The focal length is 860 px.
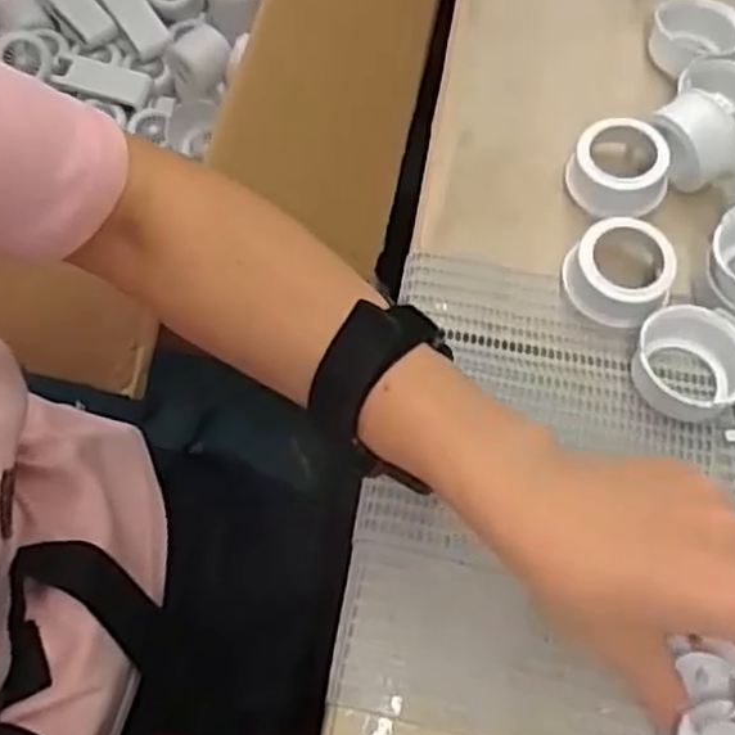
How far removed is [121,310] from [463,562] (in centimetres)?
32.7

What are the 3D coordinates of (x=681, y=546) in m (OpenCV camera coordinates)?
(0.110, 0.061, 0.317)

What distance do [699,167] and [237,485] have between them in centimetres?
36.0

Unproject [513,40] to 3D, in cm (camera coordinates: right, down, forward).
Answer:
(9.5, -21.4, 54.4)

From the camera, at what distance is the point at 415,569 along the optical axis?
0.392m

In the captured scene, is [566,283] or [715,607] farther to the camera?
[566,283]

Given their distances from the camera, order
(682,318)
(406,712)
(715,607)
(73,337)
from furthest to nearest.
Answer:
(73,337) → (682,318) → (406,712) → (715,607)

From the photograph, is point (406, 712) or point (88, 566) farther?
point (88, 566)

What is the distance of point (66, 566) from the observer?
438 millimetres

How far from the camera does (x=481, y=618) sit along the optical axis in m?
0.387

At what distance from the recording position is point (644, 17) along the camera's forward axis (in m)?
0.535

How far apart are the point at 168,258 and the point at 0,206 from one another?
7.2cm

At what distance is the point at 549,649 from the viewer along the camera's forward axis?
38.3 cm

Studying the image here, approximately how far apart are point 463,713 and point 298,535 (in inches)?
9.48

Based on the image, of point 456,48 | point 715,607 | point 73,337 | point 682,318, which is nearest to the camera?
point 715,607

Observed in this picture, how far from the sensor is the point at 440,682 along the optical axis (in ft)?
1.232

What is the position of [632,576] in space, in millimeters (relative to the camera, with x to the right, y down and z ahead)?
(92, 71, 314)

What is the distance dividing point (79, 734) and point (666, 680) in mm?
264

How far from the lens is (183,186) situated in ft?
1.116

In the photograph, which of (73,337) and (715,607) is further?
(73,337)

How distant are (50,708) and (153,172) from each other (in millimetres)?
255

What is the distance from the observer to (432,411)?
0.323m

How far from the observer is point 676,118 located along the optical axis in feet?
1.501
